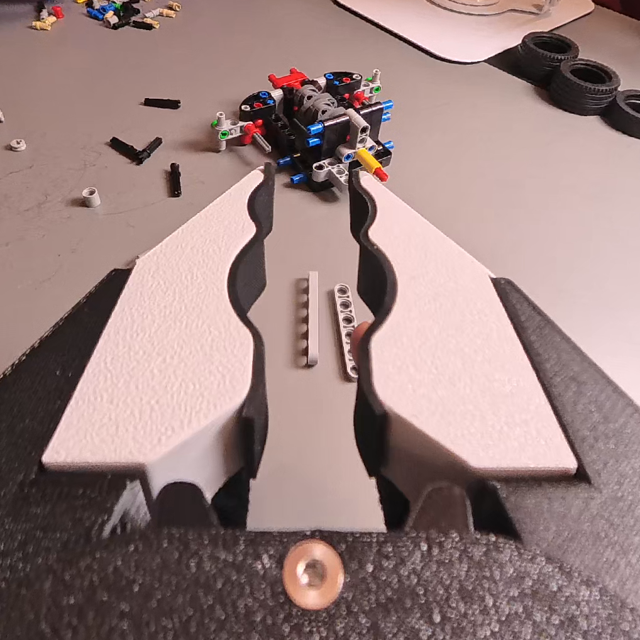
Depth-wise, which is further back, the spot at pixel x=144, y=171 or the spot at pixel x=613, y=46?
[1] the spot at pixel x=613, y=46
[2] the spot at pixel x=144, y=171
[1]
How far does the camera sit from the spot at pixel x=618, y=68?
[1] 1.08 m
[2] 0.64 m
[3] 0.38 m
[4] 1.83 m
[3]
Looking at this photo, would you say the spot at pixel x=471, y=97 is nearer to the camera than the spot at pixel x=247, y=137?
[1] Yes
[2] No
[2]
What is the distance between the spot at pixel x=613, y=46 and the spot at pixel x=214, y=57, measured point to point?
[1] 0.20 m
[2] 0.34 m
[2]
